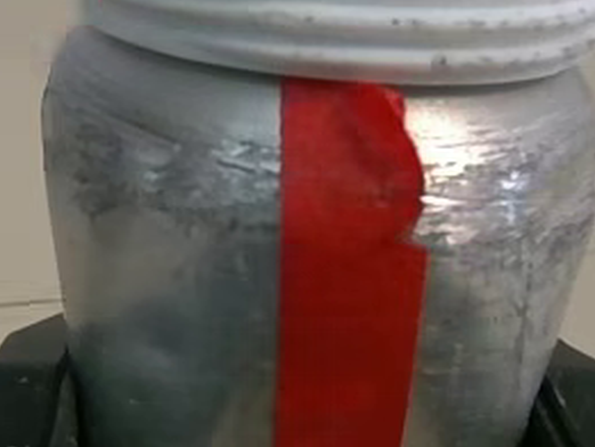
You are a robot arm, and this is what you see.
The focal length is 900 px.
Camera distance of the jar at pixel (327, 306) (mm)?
60 mm.
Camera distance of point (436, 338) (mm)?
62 mm.
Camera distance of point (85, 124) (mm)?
63 mm.
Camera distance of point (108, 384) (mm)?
68 mm.
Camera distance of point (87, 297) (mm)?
67 mm.
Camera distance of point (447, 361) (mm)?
63 mm.
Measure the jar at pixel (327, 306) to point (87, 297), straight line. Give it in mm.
19 mm.
